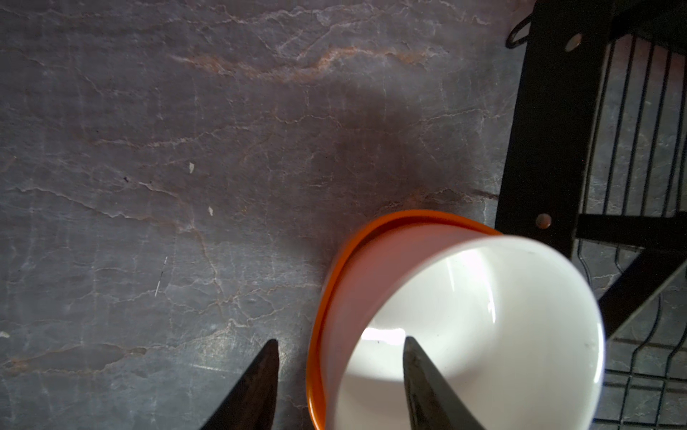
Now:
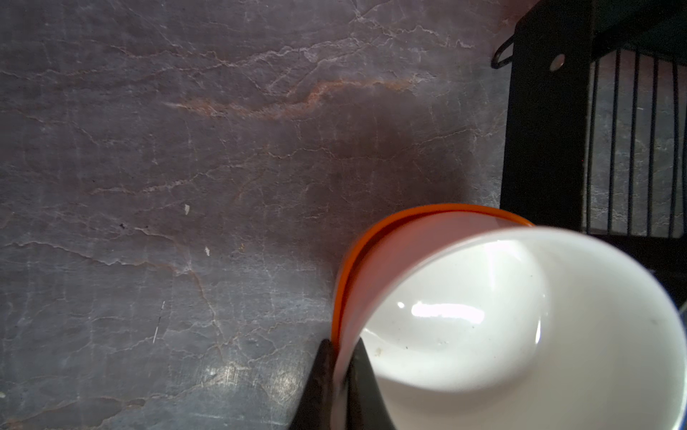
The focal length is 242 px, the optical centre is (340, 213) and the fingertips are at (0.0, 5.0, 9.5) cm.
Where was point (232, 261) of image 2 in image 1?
[234, 223]
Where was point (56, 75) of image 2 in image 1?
[58, 16]
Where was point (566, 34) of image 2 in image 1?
[585, 15]
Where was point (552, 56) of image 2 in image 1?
[570, 35]
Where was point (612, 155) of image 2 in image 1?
[615, 148]
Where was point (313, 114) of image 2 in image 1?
[323, 81]
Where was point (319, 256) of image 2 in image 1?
[321, 224]
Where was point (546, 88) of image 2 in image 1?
[558, 72]
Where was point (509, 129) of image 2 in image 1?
[516, 114]
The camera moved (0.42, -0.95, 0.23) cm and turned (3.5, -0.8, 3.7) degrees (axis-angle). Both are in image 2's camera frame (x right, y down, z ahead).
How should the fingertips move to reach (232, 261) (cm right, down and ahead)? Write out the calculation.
Same point in image 1: (234, 223)
Lens distortion: small, but non-square pixels can throw off triangulation
Depth by eye ≈ 16.1 cm
Right of the camera ≈ -7.3 cm
Down from the camera ≈ 3.0 cm
From the fingertips = (right, down, depth) - fingertips = (-7.3, 3.0, 16.1) - (0.0, 5.0, 9.5) = (-7.3, -2.0, 6.6) cm
Would the fingertips close on that exact spot? no
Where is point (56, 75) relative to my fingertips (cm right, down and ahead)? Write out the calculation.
Same point in image 1: (58, 16)
Lens distortion: small, but non-square pixels can throw off triangulation
Depth by eye ≈ 15.1 cm
Right of the camera ≈ -17.9 cm
Down from the camera ≈ -8.1 cm
From the fingertips = (right, down, depth) - fingertips = (-17.9, -8.1, 15.1) - (0.0, 5.0, 9.5) = (-17.9, -13.1, 5.6) cm
Would the fingertips close on that exact spot? no
